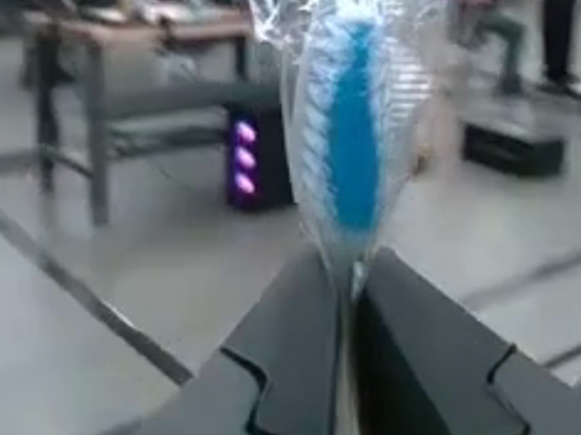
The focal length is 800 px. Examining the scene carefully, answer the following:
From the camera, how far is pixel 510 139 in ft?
12.417

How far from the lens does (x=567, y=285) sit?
2719mm

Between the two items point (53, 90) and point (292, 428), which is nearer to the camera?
point (292, 428)

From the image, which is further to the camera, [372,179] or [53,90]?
[53,90]

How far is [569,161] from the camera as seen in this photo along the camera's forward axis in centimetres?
405.3

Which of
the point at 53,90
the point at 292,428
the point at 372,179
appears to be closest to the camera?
the point at 292,428

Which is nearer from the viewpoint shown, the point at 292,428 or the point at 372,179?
the point at 292,428

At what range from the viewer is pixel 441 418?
0.065m

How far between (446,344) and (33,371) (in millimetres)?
2179

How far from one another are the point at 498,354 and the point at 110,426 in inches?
76.32

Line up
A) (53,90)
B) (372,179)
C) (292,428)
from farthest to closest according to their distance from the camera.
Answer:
1. (53,90)
2. (372,179)
3. (292,428)

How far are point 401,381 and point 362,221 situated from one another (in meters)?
0.026

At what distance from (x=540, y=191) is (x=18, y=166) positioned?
94.50 inches

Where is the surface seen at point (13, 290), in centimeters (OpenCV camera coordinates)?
(-88.0, 22.9, 253.2)

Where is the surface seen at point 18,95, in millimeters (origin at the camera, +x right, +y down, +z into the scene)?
(-1703, -768, 4912)

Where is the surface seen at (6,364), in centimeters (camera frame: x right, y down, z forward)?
(-75.5, 38.8, 212.8)

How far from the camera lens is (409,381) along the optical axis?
0.240 ft

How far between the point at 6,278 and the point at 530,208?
2.114 metres

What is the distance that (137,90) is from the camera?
3.081 metres

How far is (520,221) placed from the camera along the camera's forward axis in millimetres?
3284

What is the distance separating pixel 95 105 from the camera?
294.1 cm

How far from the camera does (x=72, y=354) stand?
2194 mm

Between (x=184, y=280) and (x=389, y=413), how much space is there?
102.79 inches
